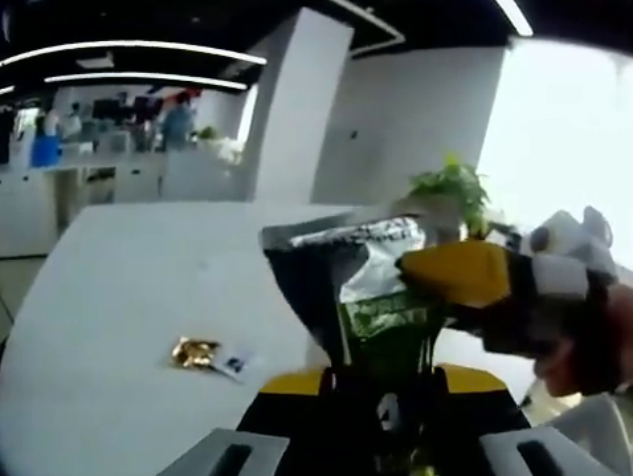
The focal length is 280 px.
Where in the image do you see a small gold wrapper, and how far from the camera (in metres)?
(194, 352), 0.345 metres

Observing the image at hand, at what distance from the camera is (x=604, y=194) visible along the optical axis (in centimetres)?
122.7

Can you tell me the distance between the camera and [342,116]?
3.343 metres

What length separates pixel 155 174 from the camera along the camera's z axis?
198.4 cm

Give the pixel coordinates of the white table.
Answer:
[122,320]

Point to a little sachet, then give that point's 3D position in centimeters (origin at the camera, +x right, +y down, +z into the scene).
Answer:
(236, 365), at (-11.4, 16.6, 33.9)

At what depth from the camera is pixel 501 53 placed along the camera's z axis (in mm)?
1786

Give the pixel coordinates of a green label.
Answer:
[380, 320]

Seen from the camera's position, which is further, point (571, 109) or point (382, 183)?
point (382, 183)

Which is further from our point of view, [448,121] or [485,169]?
[448,121]

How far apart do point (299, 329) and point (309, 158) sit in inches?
107.33

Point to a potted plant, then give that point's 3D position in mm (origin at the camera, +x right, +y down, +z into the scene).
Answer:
(453,186), at (518, -204, 971)

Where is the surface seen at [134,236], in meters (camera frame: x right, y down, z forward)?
(-0.512, -0.008, 0.659)

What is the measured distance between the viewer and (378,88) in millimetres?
2933

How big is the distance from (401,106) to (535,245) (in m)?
3.018

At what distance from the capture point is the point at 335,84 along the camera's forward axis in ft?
8.976

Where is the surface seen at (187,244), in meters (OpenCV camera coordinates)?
(-0.342, 0.014, 0.681)

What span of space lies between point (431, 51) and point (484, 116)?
103.9 cm

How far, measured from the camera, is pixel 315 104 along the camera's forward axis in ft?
8.956

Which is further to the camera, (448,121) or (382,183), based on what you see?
(382,183)

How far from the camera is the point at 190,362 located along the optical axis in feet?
1.065

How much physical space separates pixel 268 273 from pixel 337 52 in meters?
2.866
